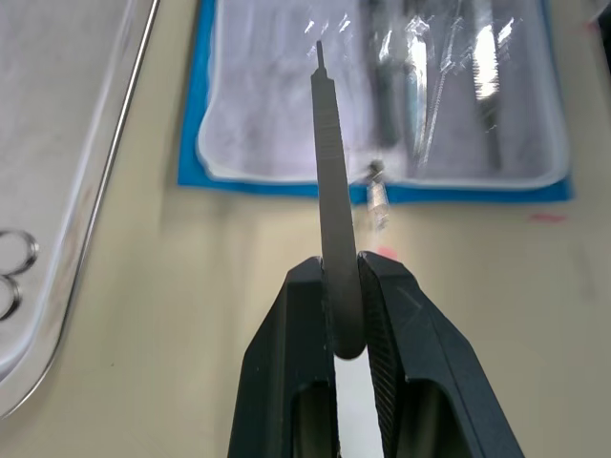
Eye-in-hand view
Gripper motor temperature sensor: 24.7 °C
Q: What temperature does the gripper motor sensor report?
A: 24.7 °C
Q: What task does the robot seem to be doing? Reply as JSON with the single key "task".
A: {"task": "handling and sorting thin metal instruments"}
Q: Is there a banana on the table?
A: No, there is no banana in view.
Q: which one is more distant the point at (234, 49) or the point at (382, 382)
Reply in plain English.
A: The point at (234, 49) is the more distant one.
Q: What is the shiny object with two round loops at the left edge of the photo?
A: Probably scissors or a clamp
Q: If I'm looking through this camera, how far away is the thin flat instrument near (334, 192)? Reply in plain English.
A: Estimated at 4 inches.
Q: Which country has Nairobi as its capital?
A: Kenya
